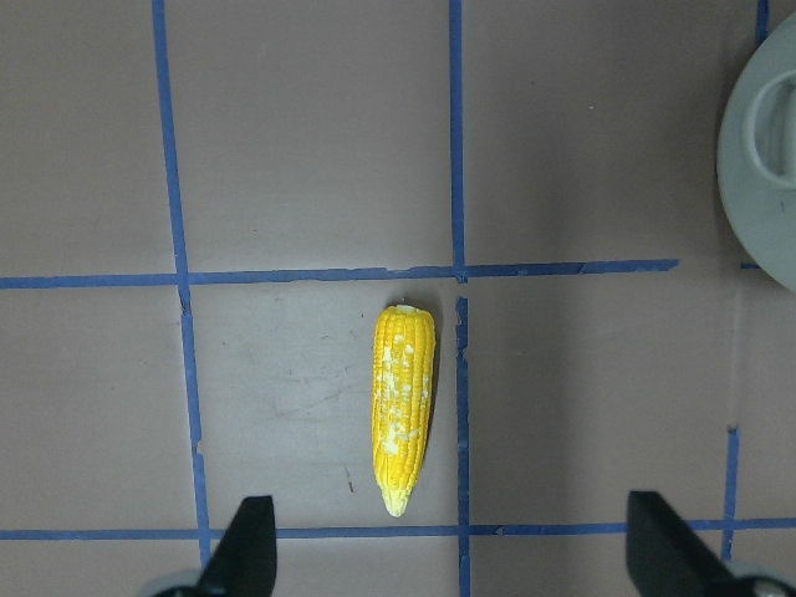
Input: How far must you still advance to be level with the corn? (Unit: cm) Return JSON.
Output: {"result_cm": 28.6}
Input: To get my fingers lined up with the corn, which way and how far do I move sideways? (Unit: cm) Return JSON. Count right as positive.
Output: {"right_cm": -1.0}
